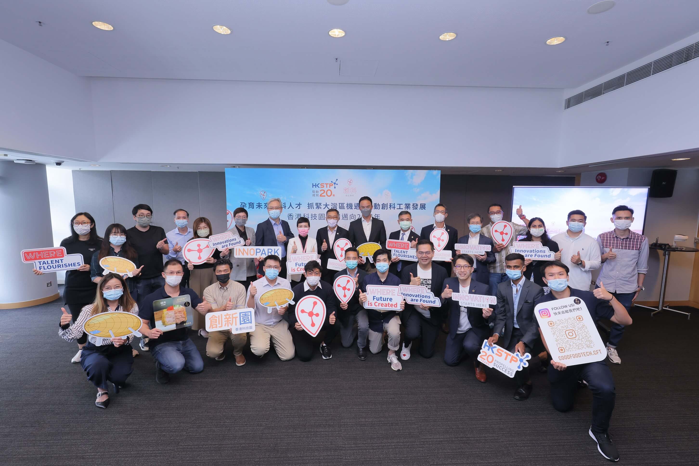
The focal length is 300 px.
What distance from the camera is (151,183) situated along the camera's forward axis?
20.6ft

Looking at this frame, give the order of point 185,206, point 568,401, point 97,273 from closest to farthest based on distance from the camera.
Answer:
point 568,401
point 97,273
point 185,206

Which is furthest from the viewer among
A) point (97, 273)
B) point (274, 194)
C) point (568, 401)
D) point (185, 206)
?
point (185, 206)

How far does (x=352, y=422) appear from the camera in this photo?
2.53 metres

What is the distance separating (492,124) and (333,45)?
10.4 ft

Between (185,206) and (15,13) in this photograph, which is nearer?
(15,13)

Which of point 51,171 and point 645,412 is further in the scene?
point 51,171

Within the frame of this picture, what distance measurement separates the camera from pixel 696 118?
11.0ft

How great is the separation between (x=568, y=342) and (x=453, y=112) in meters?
4.12

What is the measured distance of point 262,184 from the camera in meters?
5.20

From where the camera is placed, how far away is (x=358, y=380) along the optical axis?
3.12 metres

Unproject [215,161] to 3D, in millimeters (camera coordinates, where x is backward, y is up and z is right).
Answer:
(-5117, 1237, -2318)

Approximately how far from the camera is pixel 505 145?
5.32m

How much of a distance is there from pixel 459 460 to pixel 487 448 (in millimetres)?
272

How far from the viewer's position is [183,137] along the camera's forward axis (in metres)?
5.03

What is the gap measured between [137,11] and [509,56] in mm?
4381

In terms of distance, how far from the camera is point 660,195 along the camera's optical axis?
513 centimetres

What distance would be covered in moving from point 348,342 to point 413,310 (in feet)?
3.09

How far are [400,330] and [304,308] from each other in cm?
136

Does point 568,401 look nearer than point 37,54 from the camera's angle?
Yes

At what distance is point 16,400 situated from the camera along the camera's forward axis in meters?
2.82

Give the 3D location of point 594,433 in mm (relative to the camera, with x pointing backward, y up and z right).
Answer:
(-2334, -1581, 1930)

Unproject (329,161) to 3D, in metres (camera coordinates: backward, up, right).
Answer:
(-5.23, 1.26, -0.35)
